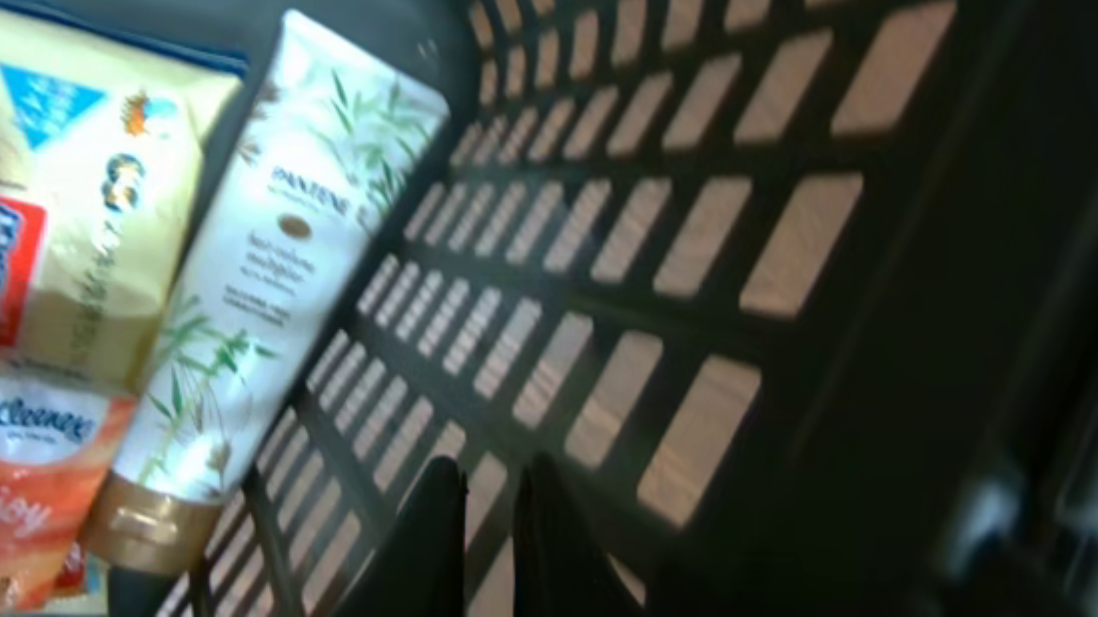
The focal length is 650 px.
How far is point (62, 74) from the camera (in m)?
0.22
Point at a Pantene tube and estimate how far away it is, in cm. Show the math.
Location: (348, 118)
Opposite edges: (93, 550), (372, 56)
Size in the image = sqrt((372 - 93)^2 + (550 - 56)^2) = 567 px
Physical size ≈ 21.0 cm
Depth = focal length * physical size / size in the image = 650 * 21.0 / 567 = 24.1 cm
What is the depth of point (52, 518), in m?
0.21
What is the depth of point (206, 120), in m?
0.24
